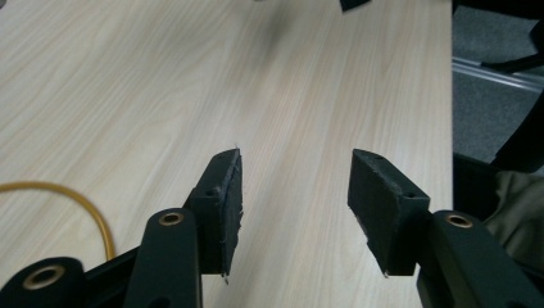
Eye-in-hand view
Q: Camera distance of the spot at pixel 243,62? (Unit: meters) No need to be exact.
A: 0.28 m
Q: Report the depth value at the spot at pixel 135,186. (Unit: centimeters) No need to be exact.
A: 21 cm
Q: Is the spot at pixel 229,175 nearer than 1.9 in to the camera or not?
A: no
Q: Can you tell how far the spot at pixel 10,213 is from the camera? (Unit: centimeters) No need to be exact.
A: 20 cm
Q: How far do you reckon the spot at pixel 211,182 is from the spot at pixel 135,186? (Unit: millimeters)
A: 160 mm
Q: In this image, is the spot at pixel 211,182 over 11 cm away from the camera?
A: no
